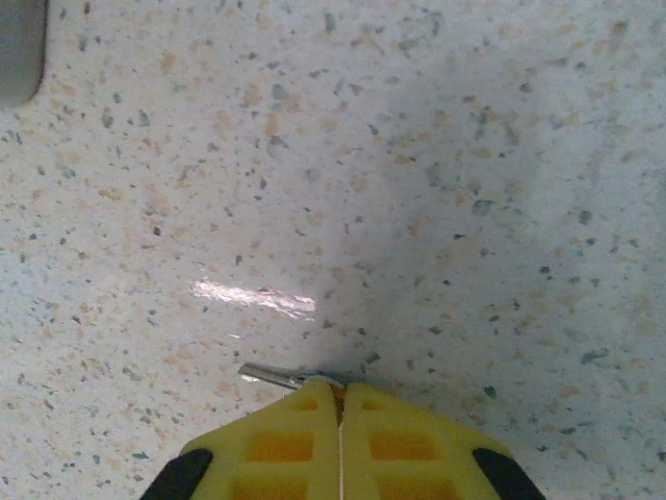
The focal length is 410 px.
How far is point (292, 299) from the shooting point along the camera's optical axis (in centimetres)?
9.3

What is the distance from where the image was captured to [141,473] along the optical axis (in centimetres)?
12.4

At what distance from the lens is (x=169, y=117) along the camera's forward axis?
89 millimetres

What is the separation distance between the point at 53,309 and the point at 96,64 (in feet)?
0.224

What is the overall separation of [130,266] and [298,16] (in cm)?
7.1

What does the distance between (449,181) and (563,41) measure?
29 millimetres

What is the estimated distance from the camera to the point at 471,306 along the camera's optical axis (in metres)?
0.083

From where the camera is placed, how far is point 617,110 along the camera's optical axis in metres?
0.067

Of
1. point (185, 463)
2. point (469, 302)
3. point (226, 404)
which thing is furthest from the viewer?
point (226, 404)

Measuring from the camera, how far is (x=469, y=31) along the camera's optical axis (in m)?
0.070

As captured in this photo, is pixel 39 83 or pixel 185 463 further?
pixel 39 83

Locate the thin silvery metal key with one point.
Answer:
[265,375]

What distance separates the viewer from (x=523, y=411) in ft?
0.283

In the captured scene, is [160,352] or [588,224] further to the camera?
[160,352]

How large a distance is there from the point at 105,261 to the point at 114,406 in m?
0.045

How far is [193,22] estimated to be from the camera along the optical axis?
0.081 metres

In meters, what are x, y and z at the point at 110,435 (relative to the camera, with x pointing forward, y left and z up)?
(0.123, 0.068, -0.055)

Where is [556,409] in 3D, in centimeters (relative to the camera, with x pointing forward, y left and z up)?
(8.4, -4.6, -3.3)

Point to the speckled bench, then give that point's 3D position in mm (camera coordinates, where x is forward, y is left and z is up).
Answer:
(437, 156), at (77, -19, 18)
